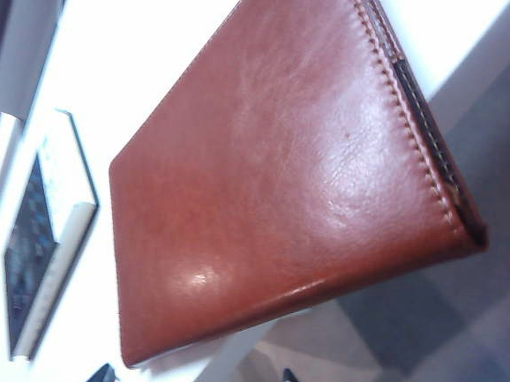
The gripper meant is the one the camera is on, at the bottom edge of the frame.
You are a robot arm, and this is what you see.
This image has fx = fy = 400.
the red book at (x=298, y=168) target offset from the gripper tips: 3.3 cm to the right, 1.5 cm up, 7.8 cm forward.
